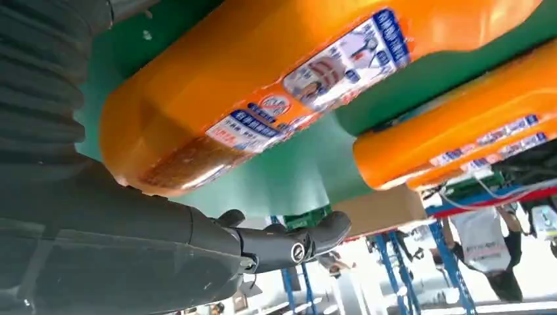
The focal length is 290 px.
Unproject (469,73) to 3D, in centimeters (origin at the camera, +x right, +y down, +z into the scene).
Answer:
(19.6, -8.8, 28.7)

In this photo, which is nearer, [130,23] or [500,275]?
[130,23]

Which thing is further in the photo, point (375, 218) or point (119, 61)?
point (375, 218)

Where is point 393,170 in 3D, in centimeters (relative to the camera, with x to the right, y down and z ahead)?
(13.7, 1.4, 33.8)

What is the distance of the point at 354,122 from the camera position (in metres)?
0.343

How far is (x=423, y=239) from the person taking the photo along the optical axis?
267.2 centimetres

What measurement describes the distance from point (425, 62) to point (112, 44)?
245 mm

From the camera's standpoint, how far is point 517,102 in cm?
25.3

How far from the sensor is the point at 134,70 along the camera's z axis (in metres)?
0.186

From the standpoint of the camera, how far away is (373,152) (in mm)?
342

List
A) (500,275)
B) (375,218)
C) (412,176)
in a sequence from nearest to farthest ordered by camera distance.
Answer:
(412,176) → (375,218) → (500,275)

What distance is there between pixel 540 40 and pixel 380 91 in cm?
14.4

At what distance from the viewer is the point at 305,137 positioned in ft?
1.159

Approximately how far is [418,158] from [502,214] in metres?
2.485

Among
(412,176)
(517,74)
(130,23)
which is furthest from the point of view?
(412,176)

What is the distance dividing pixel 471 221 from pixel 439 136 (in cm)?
241.8

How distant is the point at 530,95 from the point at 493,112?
29 mm

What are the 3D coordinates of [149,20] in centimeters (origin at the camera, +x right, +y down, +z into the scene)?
(-7.0, -7.6, 15.3)

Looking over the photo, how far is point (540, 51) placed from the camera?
24.8cm

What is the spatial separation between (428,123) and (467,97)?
4.1cm

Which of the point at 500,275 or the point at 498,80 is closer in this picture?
the point at 498,80

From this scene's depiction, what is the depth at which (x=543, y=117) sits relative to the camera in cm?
26.2

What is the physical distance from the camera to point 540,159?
615 millimetres
